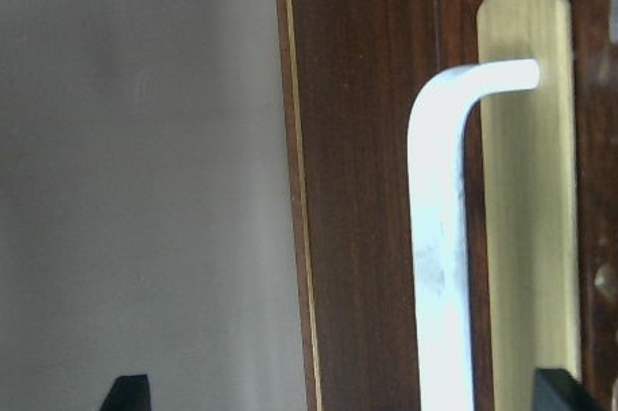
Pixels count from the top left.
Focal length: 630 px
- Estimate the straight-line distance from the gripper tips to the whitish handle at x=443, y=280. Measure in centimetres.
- 4.0 cm in a straight line.
